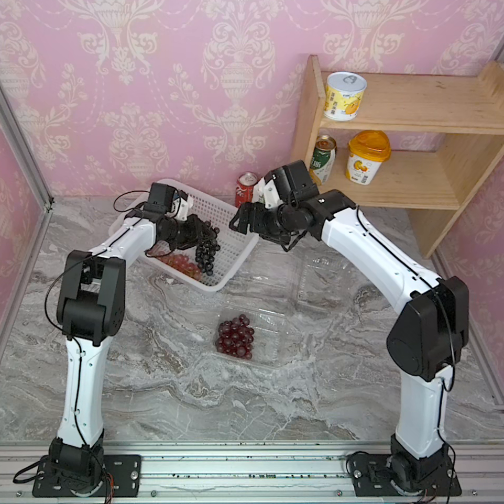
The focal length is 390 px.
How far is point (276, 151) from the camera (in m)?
1.076
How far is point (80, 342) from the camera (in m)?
0.617
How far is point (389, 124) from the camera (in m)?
0.768
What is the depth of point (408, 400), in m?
0.610
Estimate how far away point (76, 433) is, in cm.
64.5
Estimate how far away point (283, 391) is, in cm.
86.1
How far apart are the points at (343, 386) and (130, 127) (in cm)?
84.1
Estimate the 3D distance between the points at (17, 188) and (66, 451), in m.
0.746
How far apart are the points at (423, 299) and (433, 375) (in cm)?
12.0
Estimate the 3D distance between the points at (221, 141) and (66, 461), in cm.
83.1
